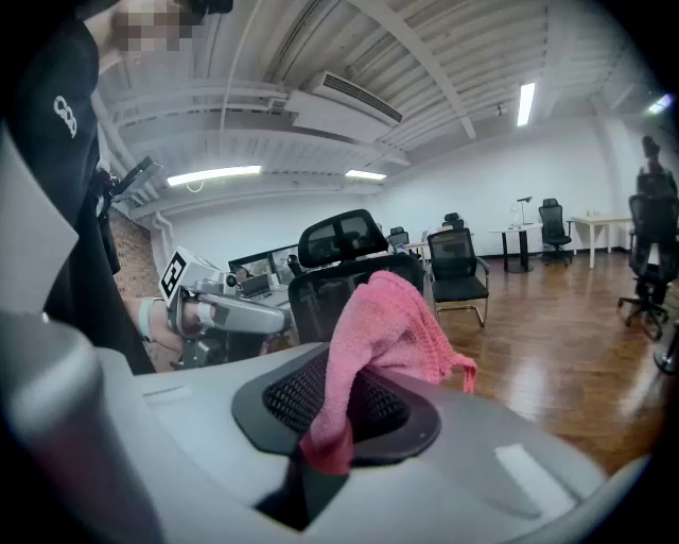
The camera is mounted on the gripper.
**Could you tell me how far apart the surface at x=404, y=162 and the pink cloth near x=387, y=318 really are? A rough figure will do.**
Approximately 454 cm

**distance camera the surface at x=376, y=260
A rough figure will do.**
Approximately 51 cm

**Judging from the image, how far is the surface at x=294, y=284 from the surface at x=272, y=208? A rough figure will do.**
Approximately 328 cm

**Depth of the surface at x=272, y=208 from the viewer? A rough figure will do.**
Approximately 331 cm

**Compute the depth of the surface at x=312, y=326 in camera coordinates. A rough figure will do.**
Approximately 59 cm

